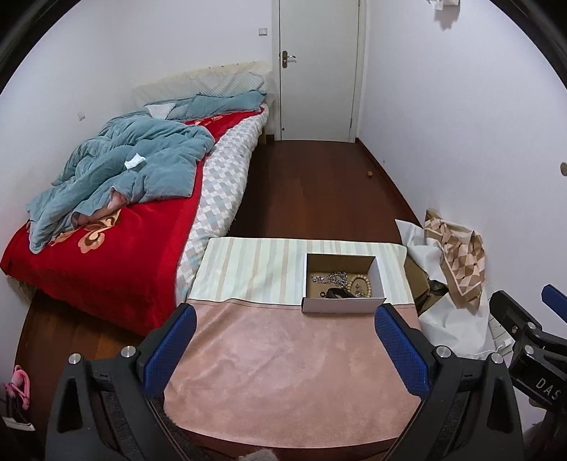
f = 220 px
Prompt: When you look at this picture and think about how far things are from the camera, which would you say is nearer, the surface at <239, 70> or the surface at <365, 121>?
Response: the surface at <239, 70>

Prompt: camera to the surface at <308, 139> distance pls
Report lengths in metres.
Response: roughly 2.41 m

Prompt: Give me the depth of the surface at <140, 295>. Report lengths in metres.
Response: roughly 0.49 m

Prompt: For this image, determine the depth of the surface at <438, 377>. Report lengths in metres.
Response: roughly 0.05 m

